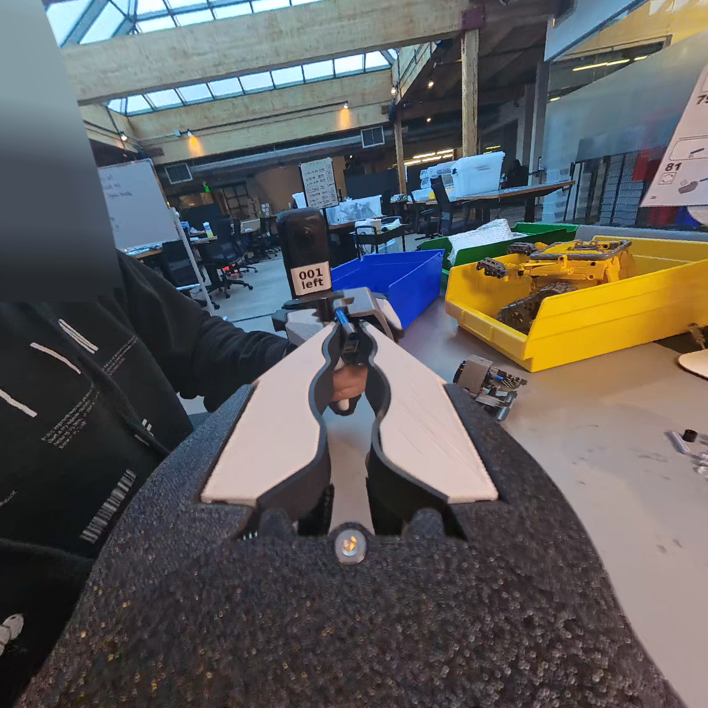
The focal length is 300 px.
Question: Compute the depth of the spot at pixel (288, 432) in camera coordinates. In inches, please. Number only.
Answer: 3.1

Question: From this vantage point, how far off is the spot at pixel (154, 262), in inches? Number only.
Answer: 128.1

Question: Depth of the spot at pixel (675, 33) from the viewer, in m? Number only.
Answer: 3.193

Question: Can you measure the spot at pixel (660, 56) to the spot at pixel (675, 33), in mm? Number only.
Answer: 180

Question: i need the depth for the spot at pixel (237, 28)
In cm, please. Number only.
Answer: 378.1

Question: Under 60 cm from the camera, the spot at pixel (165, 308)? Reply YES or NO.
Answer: YES

